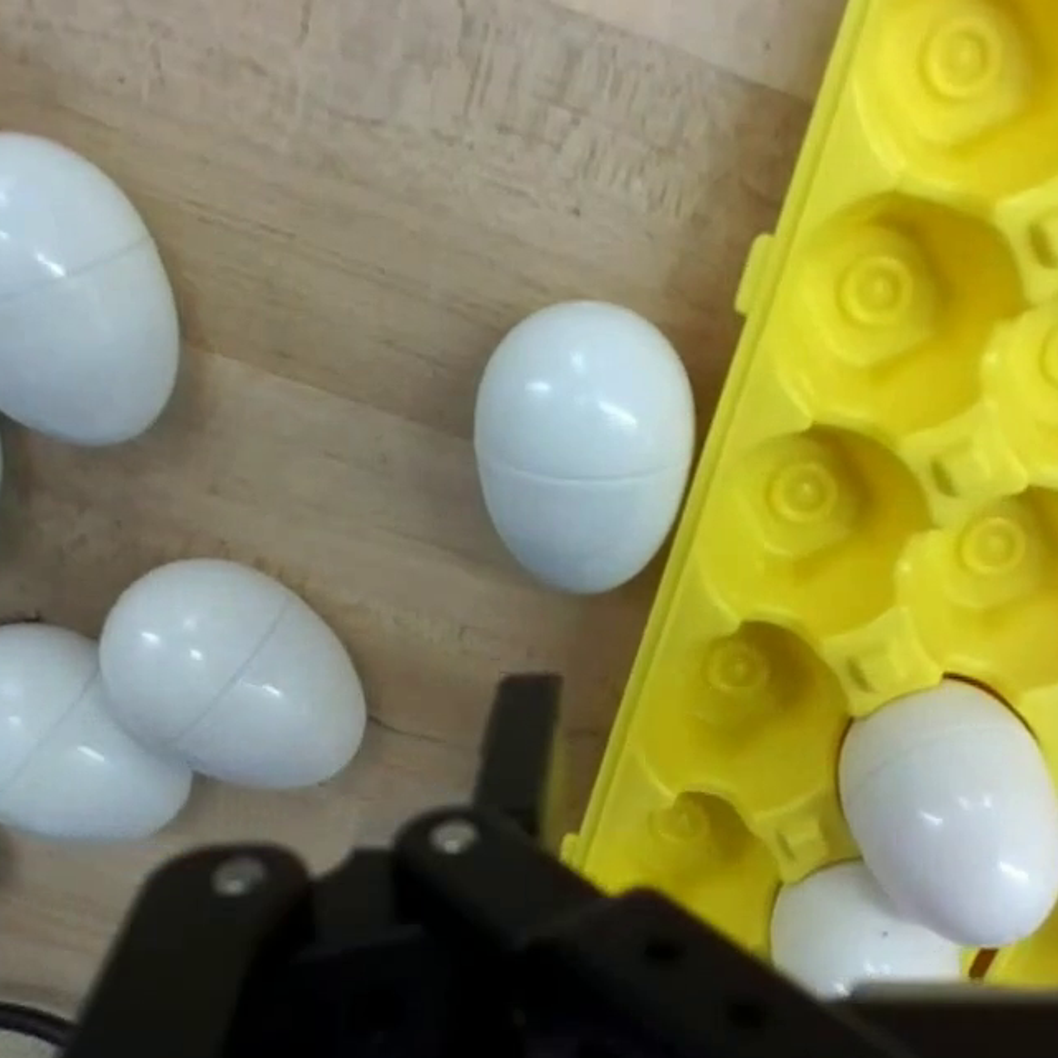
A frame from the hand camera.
Does the white egg at (948, 789) measure wider than 0.03 m across? True or false?
=> True
